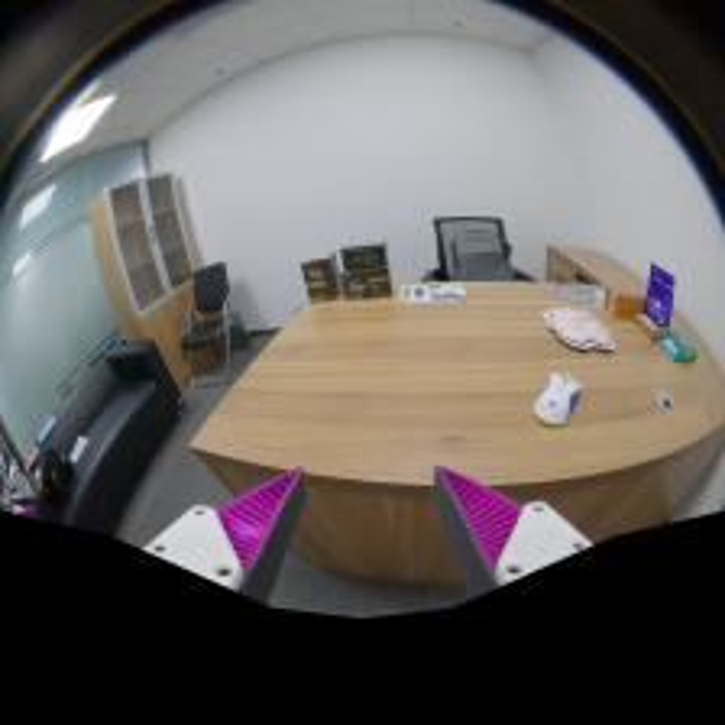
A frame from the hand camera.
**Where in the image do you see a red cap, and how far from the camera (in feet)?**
I don't see a red cap.

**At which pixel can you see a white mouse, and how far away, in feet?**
column 558, row 396, 1.2 feet

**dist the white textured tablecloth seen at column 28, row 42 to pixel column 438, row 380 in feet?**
I don't see a white textured tablecloth.

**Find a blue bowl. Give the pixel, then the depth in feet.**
There isn't a blue bowl in this view.

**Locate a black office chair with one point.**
column 474, row 247

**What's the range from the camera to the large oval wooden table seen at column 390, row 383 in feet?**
1.7 feet

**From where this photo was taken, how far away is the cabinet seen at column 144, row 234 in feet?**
5.0 feet

